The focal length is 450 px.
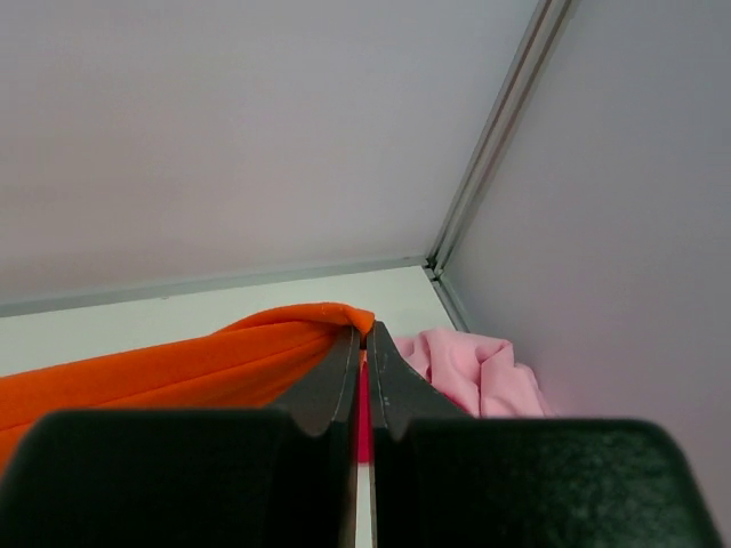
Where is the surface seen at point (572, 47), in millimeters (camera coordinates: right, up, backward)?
(235, 265, -503)

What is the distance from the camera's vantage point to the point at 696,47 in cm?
38.9

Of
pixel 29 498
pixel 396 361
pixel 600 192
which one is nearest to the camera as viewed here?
pixel 29 498

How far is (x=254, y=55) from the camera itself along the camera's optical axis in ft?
1.468

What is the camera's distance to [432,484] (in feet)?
0.100

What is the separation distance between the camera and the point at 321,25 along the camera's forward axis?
0.448m

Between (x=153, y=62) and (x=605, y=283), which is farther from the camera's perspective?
(x=605, y=283)

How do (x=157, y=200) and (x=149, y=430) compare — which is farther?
(x=157, y=200)

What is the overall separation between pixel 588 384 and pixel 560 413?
69mm

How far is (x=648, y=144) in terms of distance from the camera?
0.438 meters

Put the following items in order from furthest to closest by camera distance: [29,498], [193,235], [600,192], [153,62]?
[193,235]
[600,192]
[153,62]
[29,498]

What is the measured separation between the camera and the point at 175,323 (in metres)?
0.587

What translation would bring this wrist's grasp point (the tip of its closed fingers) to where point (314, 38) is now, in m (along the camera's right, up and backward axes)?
(-0.052, 0.266, -0.306)

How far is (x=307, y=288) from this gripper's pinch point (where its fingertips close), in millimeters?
535

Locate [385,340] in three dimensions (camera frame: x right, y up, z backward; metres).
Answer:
(0.005, -0.017, -0.124)

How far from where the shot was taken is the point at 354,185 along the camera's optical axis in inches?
24.41

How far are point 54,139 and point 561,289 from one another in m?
0.592

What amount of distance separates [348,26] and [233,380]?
1.399 feet

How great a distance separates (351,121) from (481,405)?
1.217 ft

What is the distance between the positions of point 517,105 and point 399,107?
0.162 meters

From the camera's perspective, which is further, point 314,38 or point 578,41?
point 578,41

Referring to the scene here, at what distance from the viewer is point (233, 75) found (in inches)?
17.89

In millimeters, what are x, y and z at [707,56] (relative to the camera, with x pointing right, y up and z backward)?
(295, 193, -383)

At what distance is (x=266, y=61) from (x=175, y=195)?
19.5 cm

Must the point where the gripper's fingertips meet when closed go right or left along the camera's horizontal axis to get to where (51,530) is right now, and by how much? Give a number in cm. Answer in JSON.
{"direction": "left", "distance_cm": 1.9}

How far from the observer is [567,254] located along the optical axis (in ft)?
1.792

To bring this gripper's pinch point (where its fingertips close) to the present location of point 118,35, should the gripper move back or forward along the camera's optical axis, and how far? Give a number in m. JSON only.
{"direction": "forward", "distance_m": 0.245}
